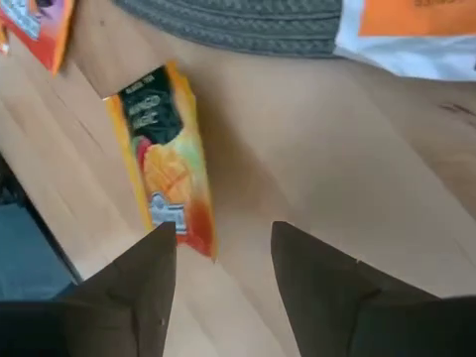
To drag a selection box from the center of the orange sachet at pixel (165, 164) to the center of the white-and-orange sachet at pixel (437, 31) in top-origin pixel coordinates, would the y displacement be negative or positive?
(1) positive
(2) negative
(2) negative

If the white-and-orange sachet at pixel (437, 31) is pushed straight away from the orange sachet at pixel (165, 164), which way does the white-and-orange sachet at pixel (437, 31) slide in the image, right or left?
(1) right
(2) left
(1) right

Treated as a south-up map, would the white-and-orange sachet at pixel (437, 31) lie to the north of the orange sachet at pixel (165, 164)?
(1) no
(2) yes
(1) no

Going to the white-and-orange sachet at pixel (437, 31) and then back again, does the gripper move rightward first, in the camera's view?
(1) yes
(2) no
(1) yes

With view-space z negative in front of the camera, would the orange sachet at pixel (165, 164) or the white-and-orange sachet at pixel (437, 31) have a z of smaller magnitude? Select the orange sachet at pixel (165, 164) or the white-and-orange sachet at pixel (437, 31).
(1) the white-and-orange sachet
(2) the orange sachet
(1) the white-and-orange sachet

